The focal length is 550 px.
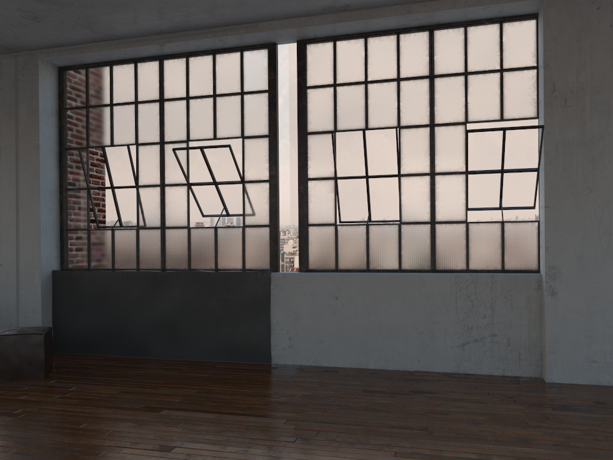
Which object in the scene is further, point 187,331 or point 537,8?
point 187,331

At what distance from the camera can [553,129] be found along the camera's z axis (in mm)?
4563

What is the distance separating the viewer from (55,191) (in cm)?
617

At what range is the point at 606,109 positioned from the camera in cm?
446

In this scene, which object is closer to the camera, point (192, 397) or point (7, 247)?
point (192, 397)

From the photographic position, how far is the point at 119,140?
19.9 ft

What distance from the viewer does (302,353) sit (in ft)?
17.4

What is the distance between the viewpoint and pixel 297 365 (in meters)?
5.26

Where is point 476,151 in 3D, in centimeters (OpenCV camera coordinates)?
(149, -69, 488)

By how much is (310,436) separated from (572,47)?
3.69m

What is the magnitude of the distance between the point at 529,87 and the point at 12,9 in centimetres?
463

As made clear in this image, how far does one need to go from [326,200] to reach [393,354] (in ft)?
5.22

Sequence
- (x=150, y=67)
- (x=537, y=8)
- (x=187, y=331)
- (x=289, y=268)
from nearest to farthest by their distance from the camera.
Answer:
(x=537, y=8) → (x=187, y=331) → (x=150, y=67) → (x=289, y=268)

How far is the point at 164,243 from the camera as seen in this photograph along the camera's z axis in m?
5.88

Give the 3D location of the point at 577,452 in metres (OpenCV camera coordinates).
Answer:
(1.49, 1.22, 2.99)

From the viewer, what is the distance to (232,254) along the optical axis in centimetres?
567

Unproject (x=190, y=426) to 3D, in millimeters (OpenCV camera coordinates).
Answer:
(-744, 1258, 3515)

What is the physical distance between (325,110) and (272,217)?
1162mm

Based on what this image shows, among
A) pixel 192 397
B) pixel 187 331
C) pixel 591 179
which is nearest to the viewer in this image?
pixel 192 397

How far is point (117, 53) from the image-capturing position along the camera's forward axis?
19.2ft

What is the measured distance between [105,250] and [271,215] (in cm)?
197

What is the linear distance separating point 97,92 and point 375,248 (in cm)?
352

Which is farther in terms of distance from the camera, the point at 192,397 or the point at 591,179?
the point at 591,179
